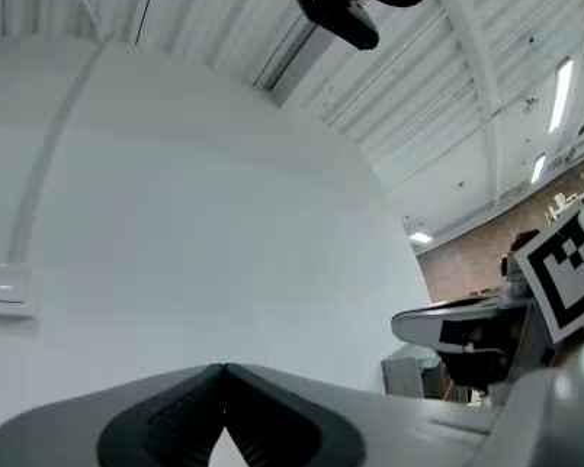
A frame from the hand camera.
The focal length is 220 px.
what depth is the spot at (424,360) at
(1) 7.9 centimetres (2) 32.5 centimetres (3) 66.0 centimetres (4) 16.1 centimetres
3
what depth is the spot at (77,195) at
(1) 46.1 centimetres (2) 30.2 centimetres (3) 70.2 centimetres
2
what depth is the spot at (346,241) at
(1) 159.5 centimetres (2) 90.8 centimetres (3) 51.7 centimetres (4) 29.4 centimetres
2
